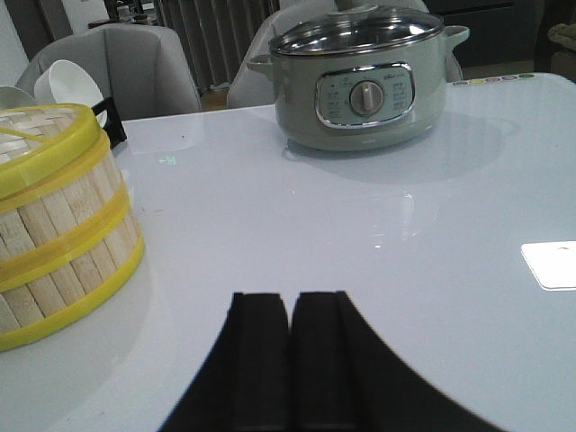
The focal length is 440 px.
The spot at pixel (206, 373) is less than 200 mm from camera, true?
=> Yes.
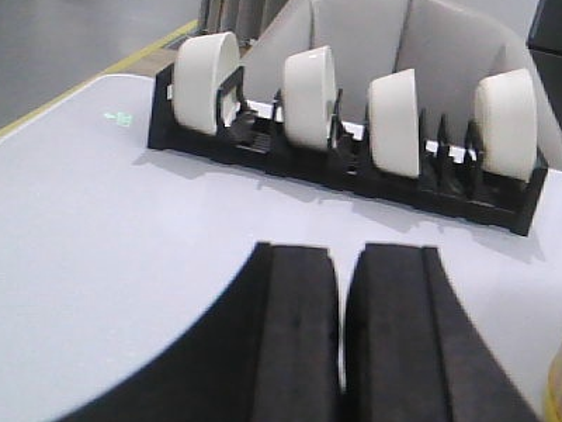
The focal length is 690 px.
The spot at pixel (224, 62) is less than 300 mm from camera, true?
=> No.
